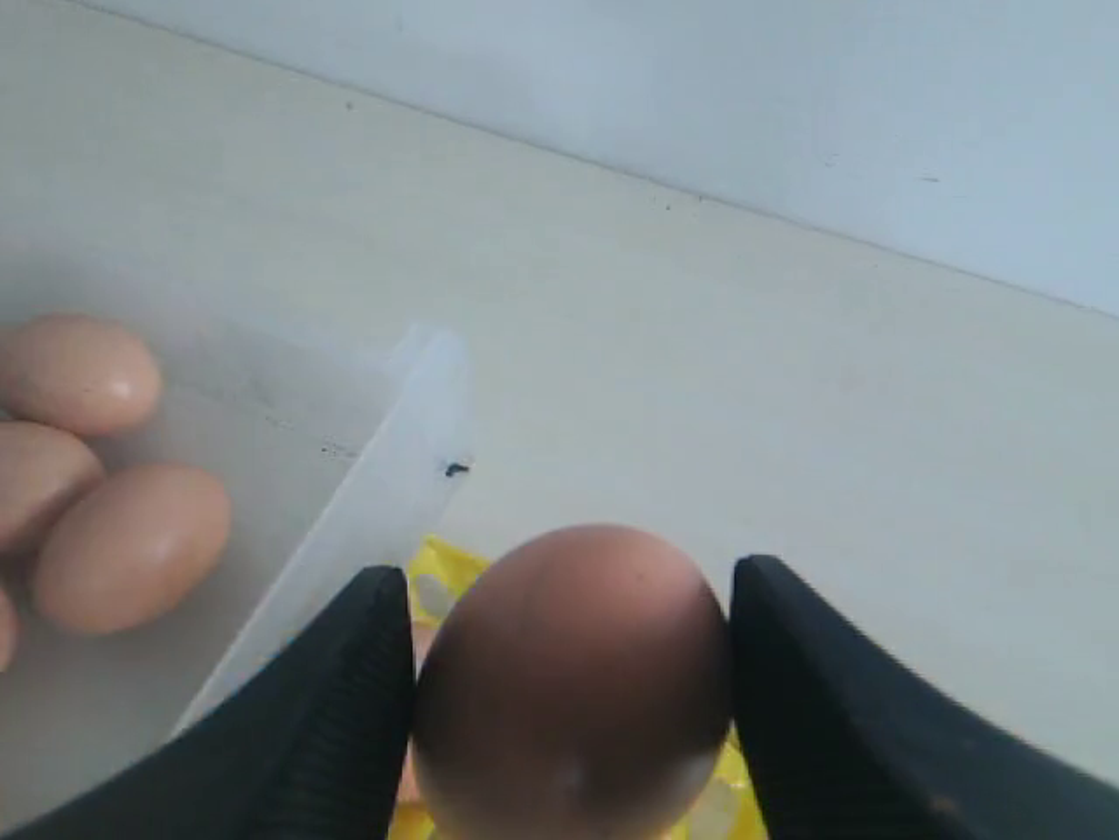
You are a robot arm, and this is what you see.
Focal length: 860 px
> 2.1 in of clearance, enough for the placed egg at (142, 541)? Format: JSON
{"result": true}
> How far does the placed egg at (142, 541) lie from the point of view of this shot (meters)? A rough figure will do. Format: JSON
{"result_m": 0.25}
